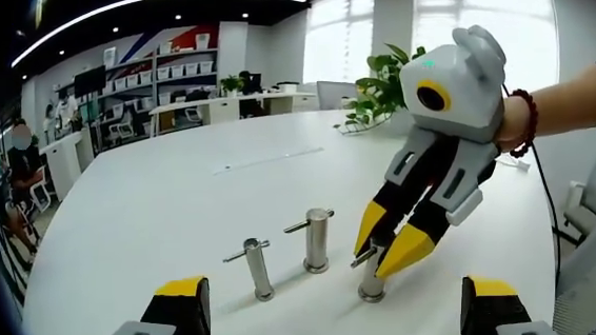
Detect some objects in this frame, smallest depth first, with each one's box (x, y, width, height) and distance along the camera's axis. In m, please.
- green potted plant: [335, 44, 90, 89]; 0.772 m
- gray mesh chair: [317, 81, 41, 30]; 1.722 m
- white office desk: [150, 92, 169, 45]; 2.622 m
- green potted plant: [220, 75, 23, 22]; 2.979 m
- white storage bin: [196, 34, 14, 17]; 3.795 m
- white storage bin: [185, 63, 13, 13]; 3.851 m
- white storage bin: [199, 61, 15, 14]; 4.075 m

